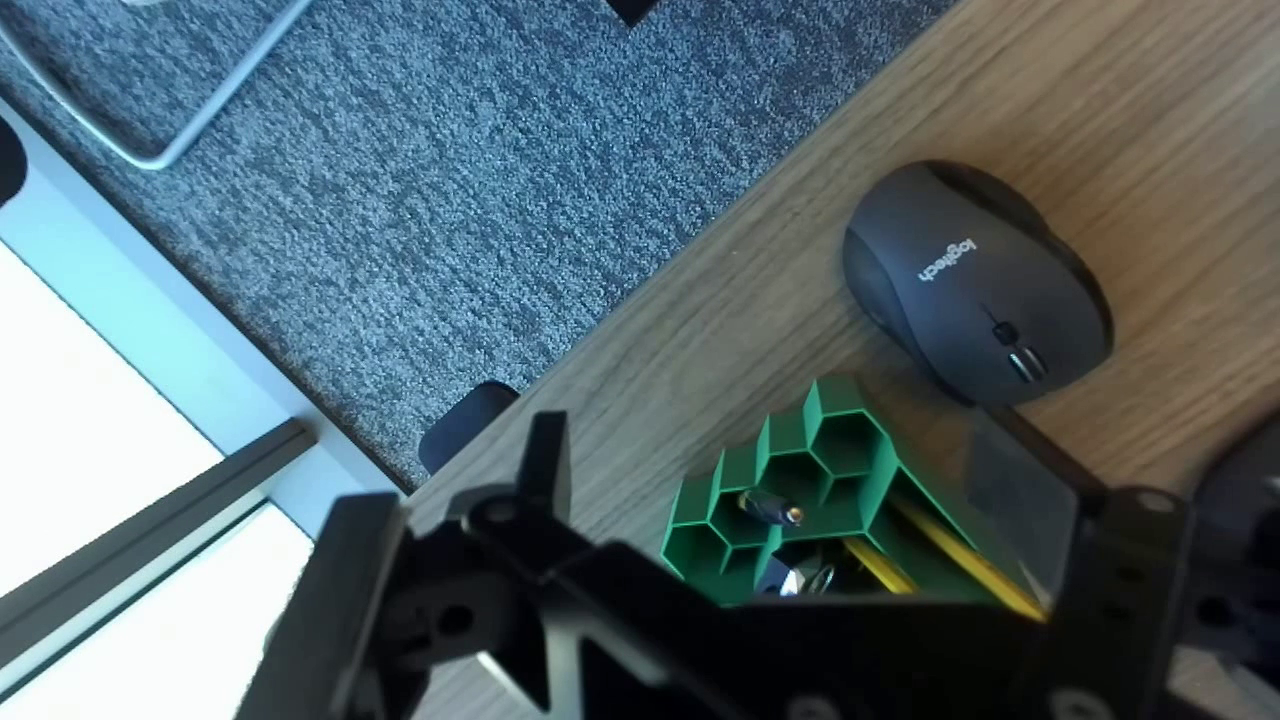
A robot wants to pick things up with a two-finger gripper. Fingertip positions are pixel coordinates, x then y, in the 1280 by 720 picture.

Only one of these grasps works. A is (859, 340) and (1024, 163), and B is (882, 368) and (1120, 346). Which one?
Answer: A

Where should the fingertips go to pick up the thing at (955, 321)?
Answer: [[870, 356], [1071, 209]]

